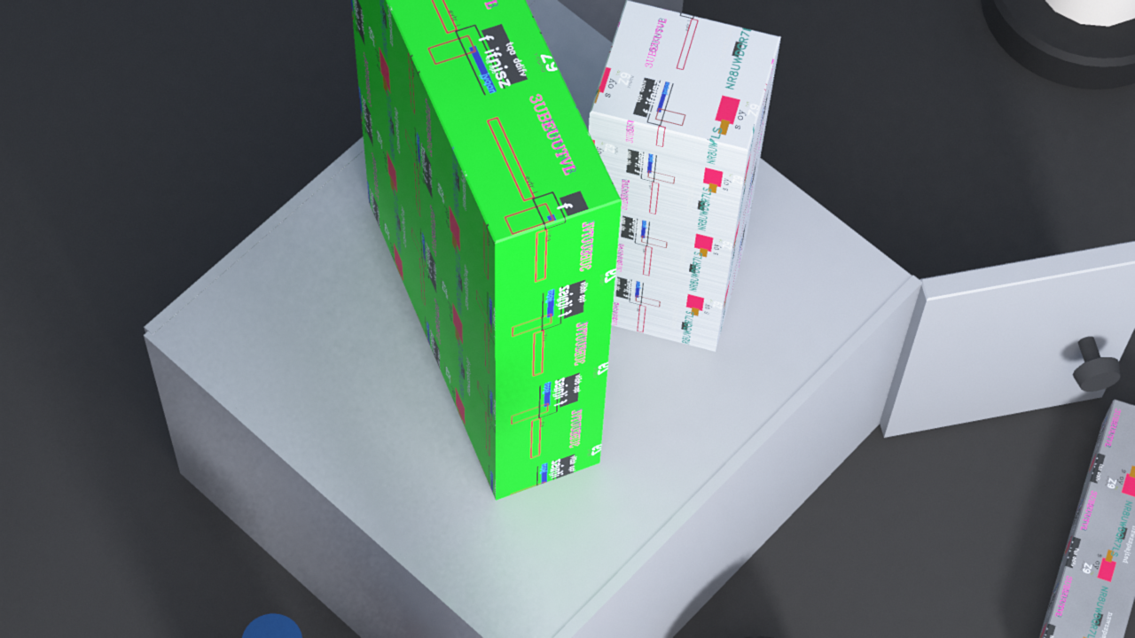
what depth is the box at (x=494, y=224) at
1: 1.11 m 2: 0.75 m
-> 1: 1.11 m
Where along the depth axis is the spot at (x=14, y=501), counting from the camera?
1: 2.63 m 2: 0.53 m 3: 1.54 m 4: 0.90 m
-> 3: 1.54 m
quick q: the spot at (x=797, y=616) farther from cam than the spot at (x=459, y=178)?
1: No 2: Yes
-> 2: Yes
